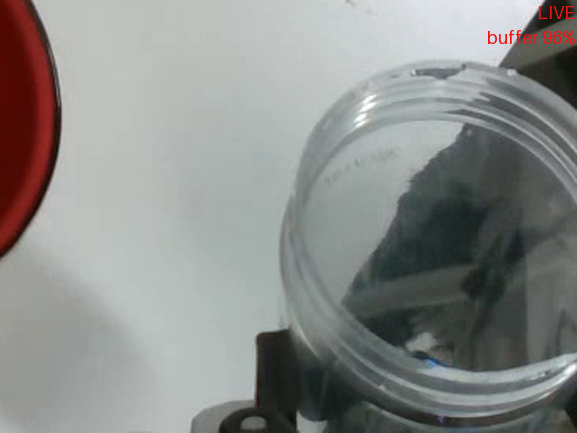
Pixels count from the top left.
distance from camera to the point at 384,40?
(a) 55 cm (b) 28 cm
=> a
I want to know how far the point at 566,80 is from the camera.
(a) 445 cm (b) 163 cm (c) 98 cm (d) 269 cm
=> b
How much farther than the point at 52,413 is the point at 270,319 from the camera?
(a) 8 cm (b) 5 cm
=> a
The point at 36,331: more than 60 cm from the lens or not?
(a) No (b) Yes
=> a
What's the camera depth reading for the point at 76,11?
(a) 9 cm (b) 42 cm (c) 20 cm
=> b
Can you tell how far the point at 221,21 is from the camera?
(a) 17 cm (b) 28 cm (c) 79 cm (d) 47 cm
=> d
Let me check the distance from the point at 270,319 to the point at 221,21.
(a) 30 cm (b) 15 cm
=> b
